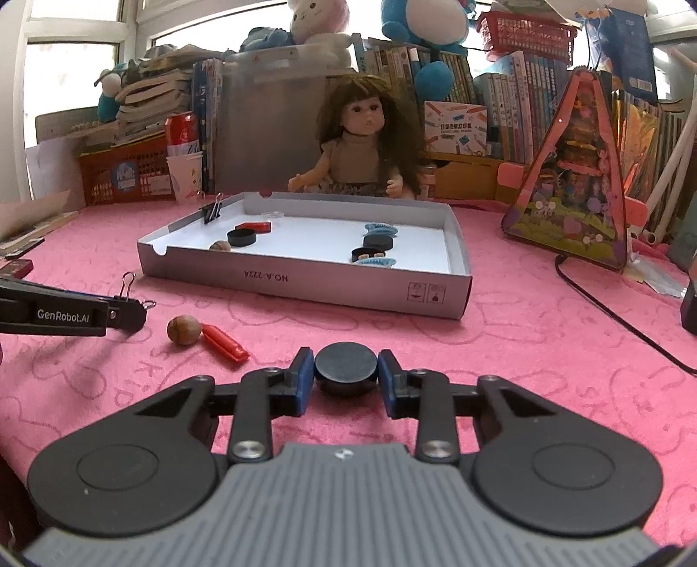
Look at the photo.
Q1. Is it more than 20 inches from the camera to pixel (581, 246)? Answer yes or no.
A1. no

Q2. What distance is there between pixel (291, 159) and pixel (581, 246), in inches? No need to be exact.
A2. 20

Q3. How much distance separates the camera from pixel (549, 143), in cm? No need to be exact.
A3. 32

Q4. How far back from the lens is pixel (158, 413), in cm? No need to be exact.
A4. 7

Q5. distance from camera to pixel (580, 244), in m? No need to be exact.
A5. 0.33

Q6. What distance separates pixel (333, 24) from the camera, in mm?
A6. 541

